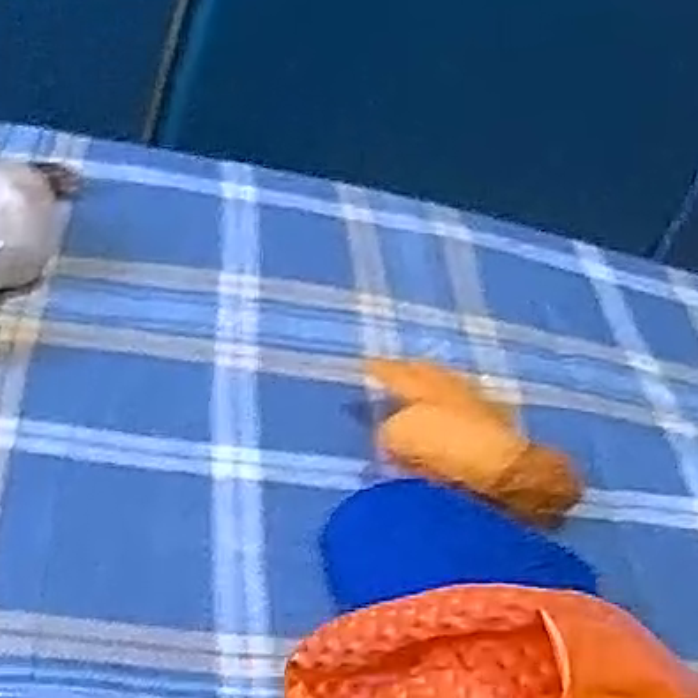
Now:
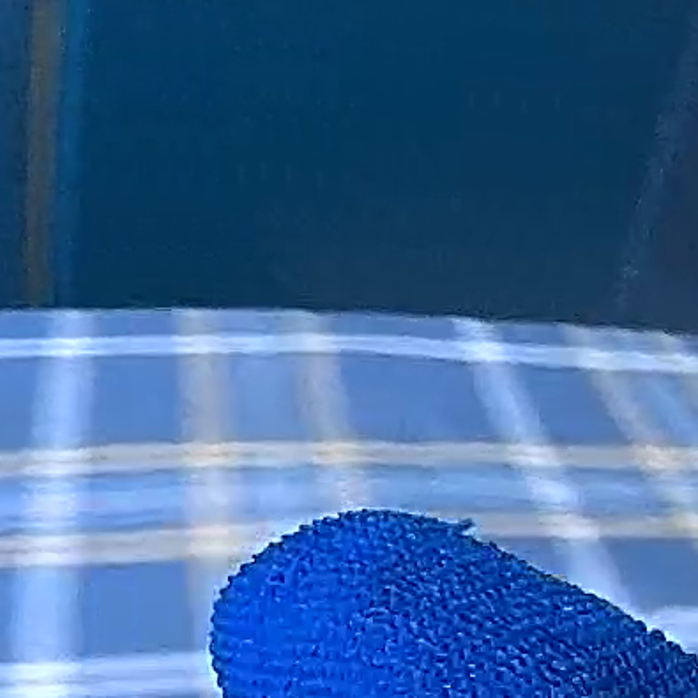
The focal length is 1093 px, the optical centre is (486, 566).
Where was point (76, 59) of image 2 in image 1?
out of view
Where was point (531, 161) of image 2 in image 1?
[606, 121]
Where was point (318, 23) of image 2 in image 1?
out of view
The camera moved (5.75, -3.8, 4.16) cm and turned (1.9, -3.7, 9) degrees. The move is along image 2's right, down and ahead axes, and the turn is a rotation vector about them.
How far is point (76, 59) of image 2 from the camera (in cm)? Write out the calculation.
Match in image 1: out of view, so can't triangulate
Depth ≈ 50.3 cm
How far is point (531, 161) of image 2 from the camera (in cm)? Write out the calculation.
Match in image 1: (606, 121)
Lens distortion: too large to triangulate
Depth ≈ 73.5 cm
